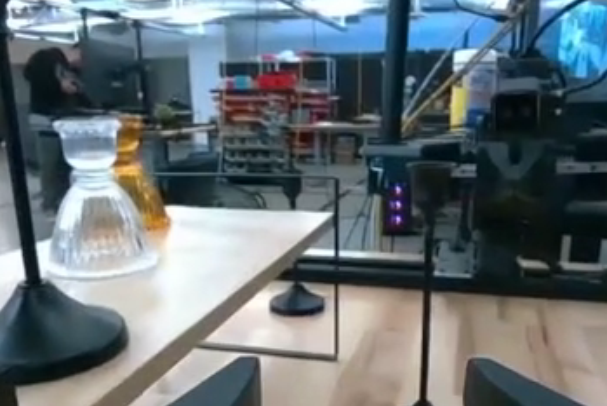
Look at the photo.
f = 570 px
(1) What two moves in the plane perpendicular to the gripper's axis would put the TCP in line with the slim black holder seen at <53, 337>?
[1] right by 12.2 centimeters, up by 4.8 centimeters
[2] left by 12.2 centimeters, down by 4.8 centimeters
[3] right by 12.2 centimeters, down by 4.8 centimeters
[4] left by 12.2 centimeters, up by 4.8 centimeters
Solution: [2]
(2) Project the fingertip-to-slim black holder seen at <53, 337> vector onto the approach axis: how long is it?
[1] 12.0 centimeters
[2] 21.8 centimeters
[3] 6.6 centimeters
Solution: [1]
